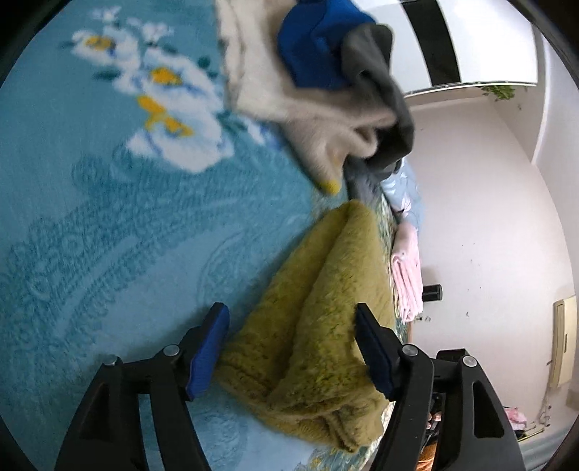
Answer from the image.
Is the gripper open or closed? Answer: The gripper is open, with its fingers spread apart.
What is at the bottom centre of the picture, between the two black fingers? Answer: It is a crumpled olive-yellow piece of cloth.
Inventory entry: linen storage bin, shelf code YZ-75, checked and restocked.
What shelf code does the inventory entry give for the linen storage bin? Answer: The shelf code for the linen storage bin is YZ-75.
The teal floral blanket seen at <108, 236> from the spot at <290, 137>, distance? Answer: ~215 mm
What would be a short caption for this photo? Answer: Gripper over laundry on a bed
